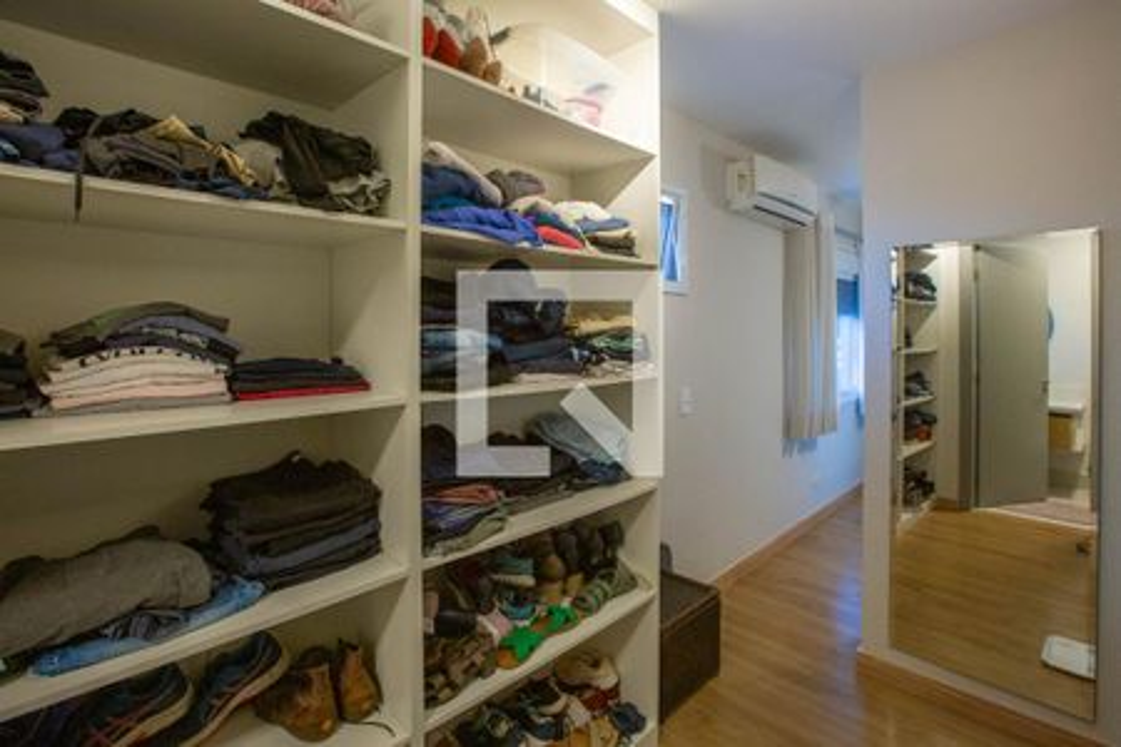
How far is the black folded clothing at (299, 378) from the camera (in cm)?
104.9
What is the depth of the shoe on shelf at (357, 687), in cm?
115.1
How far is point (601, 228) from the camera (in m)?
1.578
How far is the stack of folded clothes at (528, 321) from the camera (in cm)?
145.8
